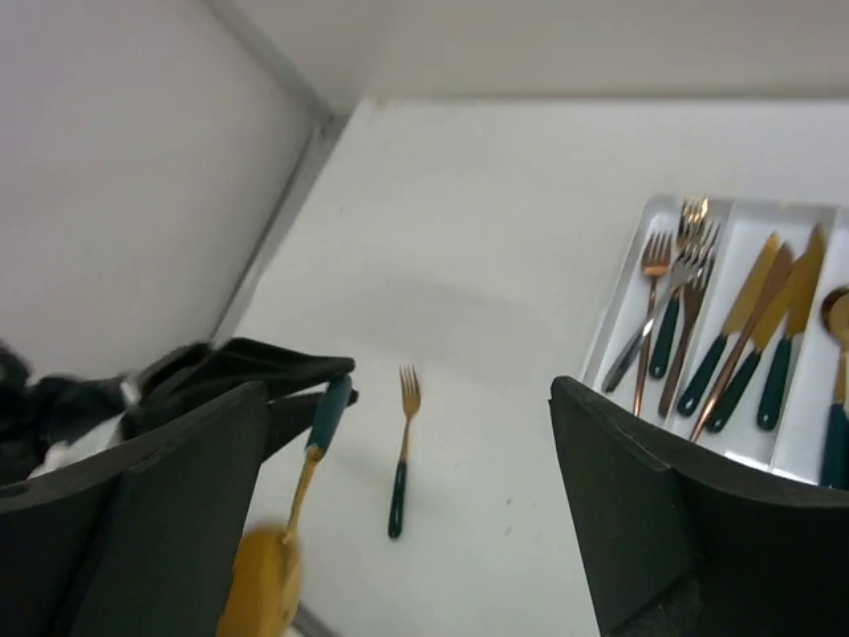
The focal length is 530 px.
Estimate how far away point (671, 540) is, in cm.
7.5
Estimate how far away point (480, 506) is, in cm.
53.0
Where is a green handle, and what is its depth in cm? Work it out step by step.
Position in the image: (691, 397)
Endpoints: (682, 414), (722, 335)
Apparent size = sqrt((722 - 682)^2 + (414 - 335)^2) = 89 px
True size ≈ 8.1 cm
Distance from the camera = focal length * true size / apparent size = 530 * 8.1 / 89 = 48.2 cm
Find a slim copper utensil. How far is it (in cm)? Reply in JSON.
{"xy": [779, 271], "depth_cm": 46.9}
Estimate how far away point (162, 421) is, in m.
0.250
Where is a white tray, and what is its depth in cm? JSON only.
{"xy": [788, 451], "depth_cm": 41.6}
